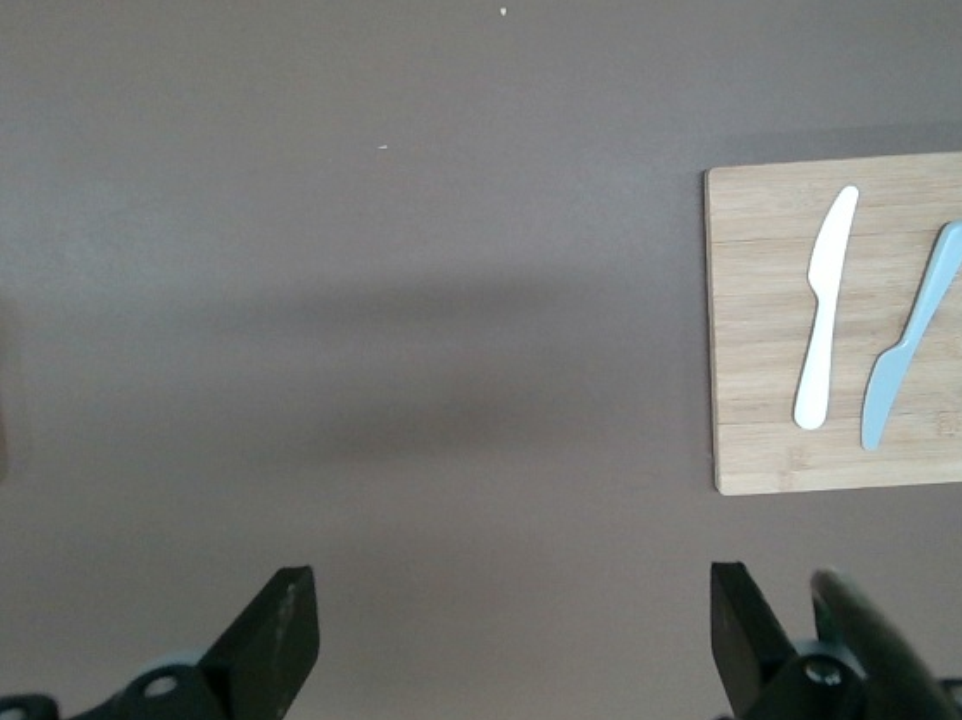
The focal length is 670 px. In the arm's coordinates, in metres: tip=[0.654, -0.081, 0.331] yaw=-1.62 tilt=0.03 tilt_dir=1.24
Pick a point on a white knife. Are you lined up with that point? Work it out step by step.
White knife: pixel (826, 259)
Going straight down, the gripper lands at: (550, 363)
Gap right in the image ≈ 0.195 m
Gap up in the image ≈ 0.074 m
Image right, in the arm's axes = (cos(yaw), sin(yaw)) = (cos(-1.62), sin(-1.62)) = (-0.049, -0.999)
Image up, in the arm's axes = (-sin(yaw), cos(yaw)) = (0.999, -0.049)
Move = gap right × image right + gap up × image up = 0.195 × (-0.049, -0.999) + 0.074 × (0.999, -0.049) = (0.064, -0.198) m
New position = tip + move = (0.654, -0.081) + (0.064, -0.198) = (0.718, -0.279) m
Length of the move = √(0.064² + (-0.198)²) = 0.208 m
Lined up (within 0.02 m)? 0.208 ≥ 0.02, so no
